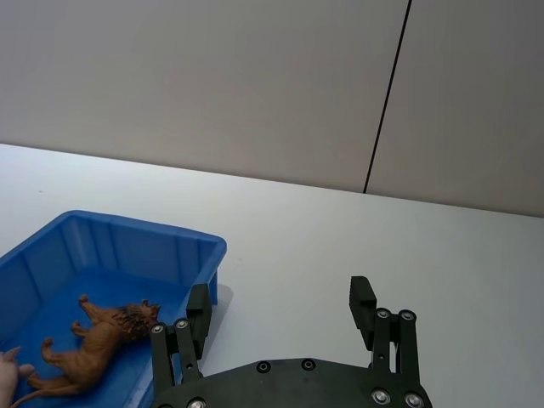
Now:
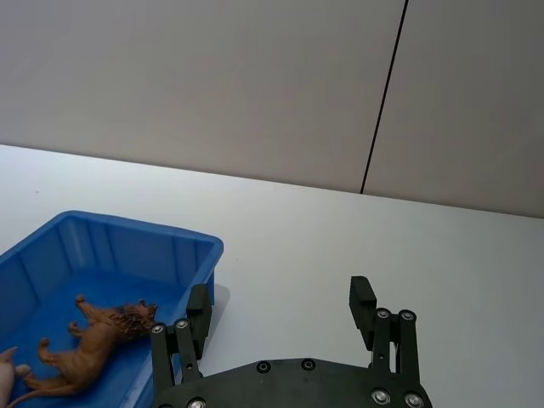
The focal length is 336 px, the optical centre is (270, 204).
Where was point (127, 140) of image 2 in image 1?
[129, 140]
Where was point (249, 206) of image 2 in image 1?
[252, 205]
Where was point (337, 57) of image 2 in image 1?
[340, 56]
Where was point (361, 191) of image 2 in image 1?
[364, 191]
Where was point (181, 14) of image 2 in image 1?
[184, 14]
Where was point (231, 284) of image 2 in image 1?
[234, 284]
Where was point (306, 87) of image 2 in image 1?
[309, 86]
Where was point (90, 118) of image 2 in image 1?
[93, 118]
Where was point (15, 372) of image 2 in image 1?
[19, 372]
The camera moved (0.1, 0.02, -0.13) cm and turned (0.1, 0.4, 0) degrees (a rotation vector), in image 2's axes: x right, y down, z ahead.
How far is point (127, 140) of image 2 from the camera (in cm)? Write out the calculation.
Same point in image 1: (129, 140)
Lens distortion: small
Without the rotation = (129, 140) rotated by (-0.1, -0.4, 0) degrees = (126, 140)
Parallax in x = 126 − 127 = -1 px, too small to triangulate
Depth ≈ 61.0 cm
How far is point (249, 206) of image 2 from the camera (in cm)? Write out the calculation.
Same point in image 1: (252, 205)
Lens distortion: small
Without the rotation = (252, 205) rotated by (-0.1, -0.4, 0) degrees = (250, 206)
Parallax in x = 250 − 249 = 1 px, too small to triangulate
Depth ≈ 52.5 cm
